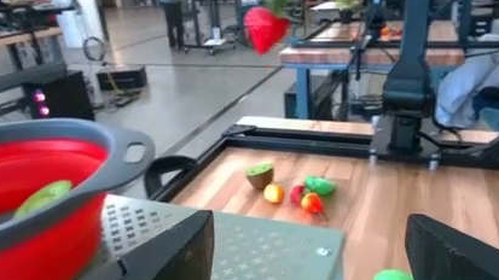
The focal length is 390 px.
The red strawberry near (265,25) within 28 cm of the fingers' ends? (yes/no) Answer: Yes.
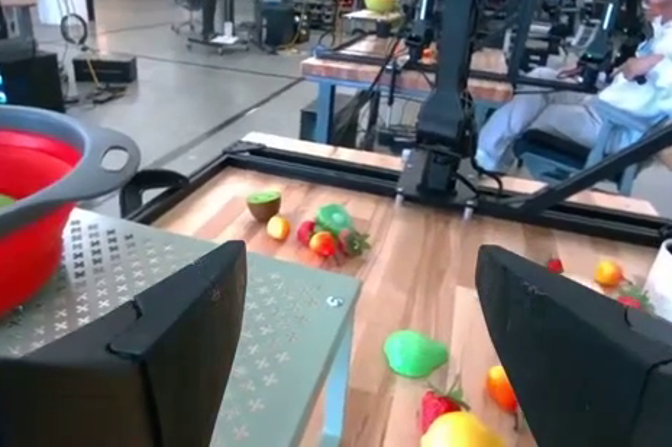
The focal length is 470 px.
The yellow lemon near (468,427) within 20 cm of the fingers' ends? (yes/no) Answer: No.
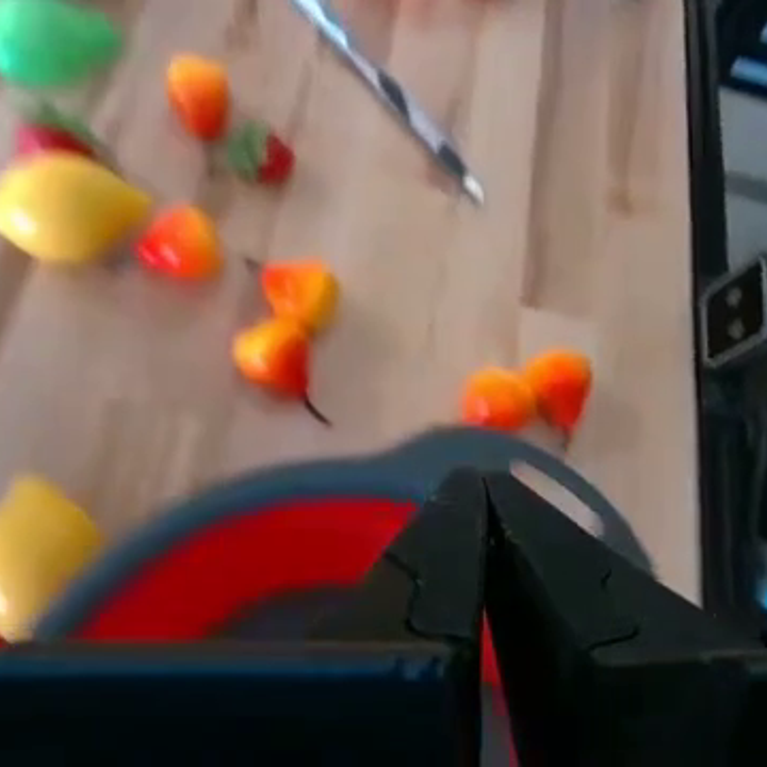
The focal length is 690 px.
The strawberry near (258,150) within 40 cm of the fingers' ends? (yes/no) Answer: Yes.
